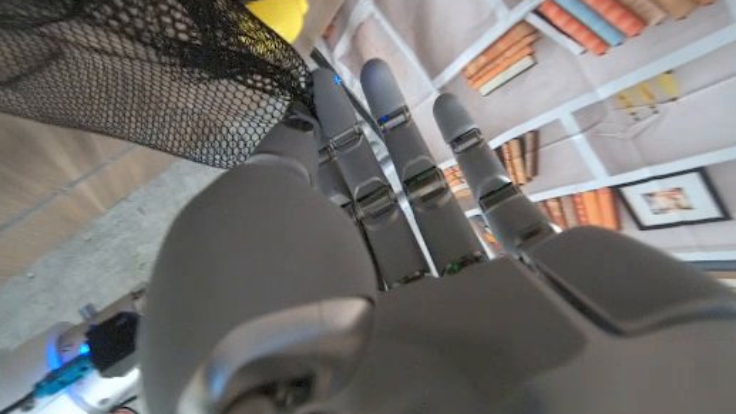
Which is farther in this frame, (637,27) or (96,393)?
(637,27)

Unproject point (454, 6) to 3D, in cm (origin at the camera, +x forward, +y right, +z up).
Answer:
(51.7, 13.8, 29.9)

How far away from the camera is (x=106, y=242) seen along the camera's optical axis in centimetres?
56.6

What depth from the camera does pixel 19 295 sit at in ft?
1.630

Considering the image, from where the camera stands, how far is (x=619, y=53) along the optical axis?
437 millimetres

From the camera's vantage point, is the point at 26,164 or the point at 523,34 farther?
the point at 523,34

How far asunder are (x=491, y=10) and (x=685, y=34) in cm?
22.4

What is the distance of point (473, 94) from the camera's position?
0.601 meters

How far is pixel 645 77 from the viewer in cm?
43.7

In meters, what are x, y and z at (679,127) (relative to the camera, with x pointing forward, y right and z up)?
(0.451, 0.411, 0.098)

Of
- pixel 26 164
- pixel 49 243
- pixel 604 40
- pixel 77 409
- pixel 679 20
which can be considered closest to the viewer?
pixel 77 409

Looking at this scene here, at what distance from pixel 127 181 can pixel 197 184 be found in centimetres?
14.7

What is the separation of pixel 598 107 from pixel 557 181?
0.154 metres

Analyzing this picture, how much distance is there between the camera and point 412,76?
2.146 feet

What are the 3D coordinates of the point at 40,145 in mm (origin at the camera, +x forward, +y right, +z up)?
(275, -308, 53)

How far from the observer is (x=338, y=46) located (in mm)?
722

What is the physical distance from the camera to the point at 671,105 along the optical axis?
1.450ft

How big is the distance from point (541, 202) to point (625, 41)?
0.306m

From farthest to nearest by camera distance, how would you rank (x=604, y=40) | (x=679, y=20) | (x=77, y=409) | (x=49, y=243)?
(x=49, y=243) → (x=604, y=40) → (x=679, y=20) → (x=77, y=409)

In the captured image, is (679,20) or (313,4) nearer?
(679,20)

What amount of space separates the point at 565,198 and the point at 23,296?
97.7 centimetres

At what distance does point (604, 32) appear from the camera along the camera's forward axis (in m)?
0.430

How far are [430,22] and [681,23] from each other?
31.9 cm
